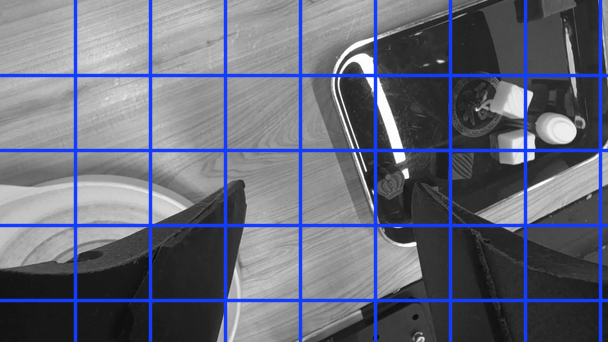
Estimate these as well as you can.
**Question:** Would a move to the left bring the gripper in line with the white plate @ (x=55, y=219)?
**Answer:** Yes.

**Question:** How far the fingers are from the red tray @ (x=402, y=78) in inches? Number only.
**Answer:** 6.3

